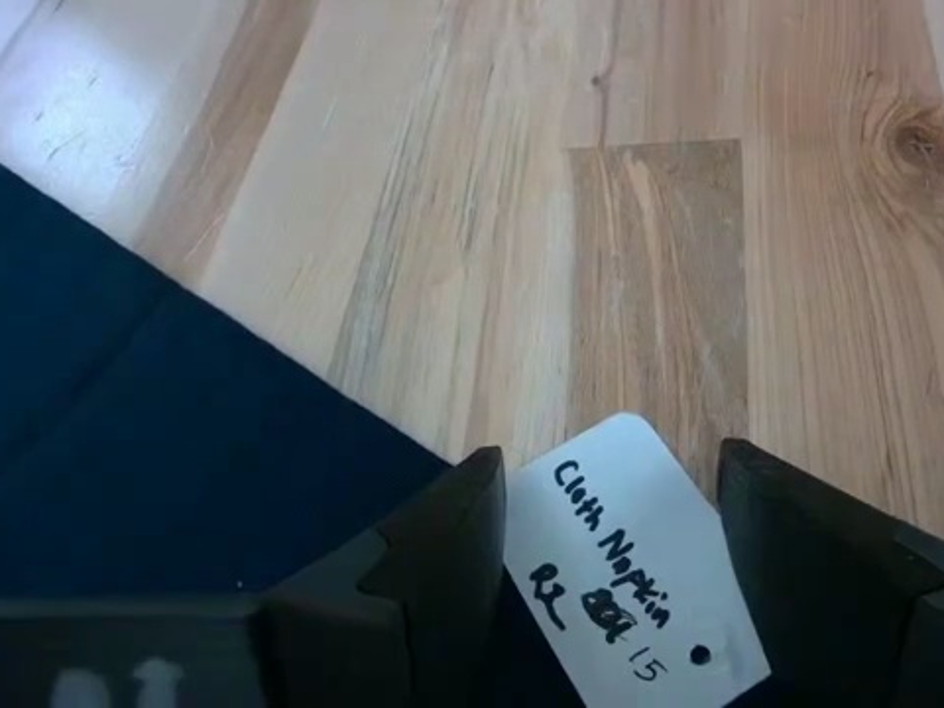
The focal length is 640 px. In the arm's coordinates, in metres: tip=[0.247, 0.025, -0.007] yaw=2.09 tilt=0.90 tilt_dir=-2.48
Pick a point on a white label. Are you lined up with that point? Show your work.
White label: pixel (624, 561)
Going straight down, the gripper lands at: (610, 477)
Offset right in the image ≈ 0.002 m
Offset up in the image ≈ -0.015 m
Image right, in the arm's axes = (cos(yaw), sin(yaw)) = (cos(2.09), sin(2.09)) = (-0.496, 0.868)
Image up, in the arm's axes = (-sin(yaw), cos(yaw)) = (-0.868, -0.496)
Move = offset right * image right + offset up * image up = 0.002 * (-0.496, 0.868) + (-0.015) * (-0.868, -0.496) = (0.012, 0.009) m
New position = tip + move = (0.247, 0.025) + (0.012, 0.009) = (0.259, 0.034) m
Length of the move = sqrt(0.012^2 + 0.009^2) = 0.015 m
Lined up (within 0.02 m)? 0.015 < 0.02, so yes
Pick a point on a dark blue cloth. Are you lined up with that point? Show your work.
Dark blue cloth: pixel (91, 413)
Going straight down, the gripper lands at: (610, 477)
Offset right in the image ≈ -0.120 m
Offset up in the image ≈ 0.025 m
Image right, in the arm's axes = (cos(yaw), sin(yaw)) = (cos(2.09), sin(2.09)) = (-0.496, 0.868)
Image up, in the arm's axes = (-sin(yaw), cos(yaw)) = (-0.868, -0.496)
Move = offset right * image right + offset up * image up = -0.120 * (-0.496, 0.868) + 0.025 * (-0.868, -0.496) = (0.038, -0.117) m
New position = tip + move = (0.247, 0.025) + (0.038, -0.117) = (0.285, -0.092) m
Length of the move = sqrt(0.038^2 + (-0.117)^2) = 0.123 m
Lined up (within 0.02 m)? 0.123 >= 0.02, so no
